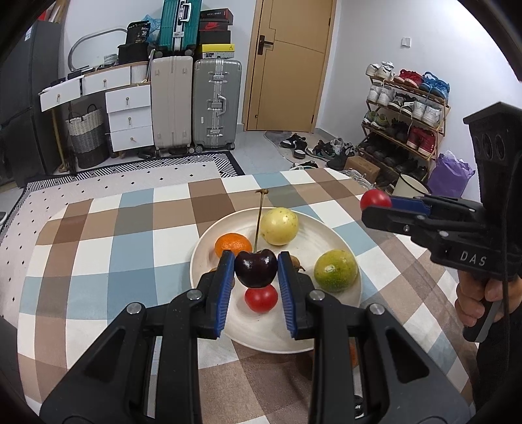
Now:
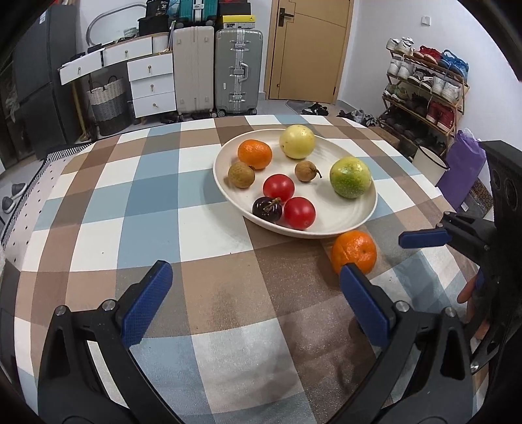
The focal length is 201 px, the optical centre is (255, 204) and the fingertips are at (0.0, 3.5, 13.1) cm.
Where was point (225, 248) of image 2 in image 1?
[210, 357]
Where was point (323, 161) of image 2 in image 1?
[306, 241]
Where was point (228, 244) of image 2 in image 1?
[213, 354]
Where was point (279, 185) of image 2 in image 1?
[261, 296]
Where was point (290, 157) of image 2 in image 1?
[271, 244]
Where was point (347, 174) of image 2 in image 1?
[333, 274]
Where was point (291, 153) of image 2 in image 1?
[273, 241]
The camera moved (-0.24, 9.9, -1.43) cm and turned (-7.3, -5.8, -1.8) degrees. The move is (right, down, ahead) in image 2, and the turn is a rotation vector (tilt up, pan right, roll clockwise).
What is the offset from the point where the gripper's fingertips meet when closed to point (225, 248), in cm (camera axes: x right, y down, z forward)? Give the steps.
In image 1: (210, 357)
Lens distortion: too large to triangulate
Depth by eye ≈ 20.8 cm
Right of the camera = (x - centre x) × depth / focal length = (225 - 255) × 20.8 / 201 = -3.1 cm
Down from the camera = (y - centre y) × depth / focal length = (248 - 204) × 20.8 / 201 = 4.6 cm
Offset = (right, down, depth) - fingertips = (-3.1, 4.6, 20.8) - (0.0, 3.5, 13.1) = (-3.1, 1.1, 7.7) cm
Between the fingers? no
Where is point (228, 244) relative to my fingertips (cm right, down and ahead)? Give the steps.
In image 1: (213, 354)
Lens distortion: too large to triangulate
Depth by eye ≈ 21.2 cm
Right of the camera = (x - centre x) × depth / focal length = (228 - 255) × 21.2 / 201 = -2.8 cm
Down from the camera = (y - centre y) × depth / focal length = (244 - 204) × 21.2 / 201 = 4.2 cm
Offset = (right, down, depth) - fingertips = (-2.8, 4.2, 21.2) - (0.0, 3.5, 13.1) = (-2.8, 0.7, 8.1) cm
Between the fingers? no
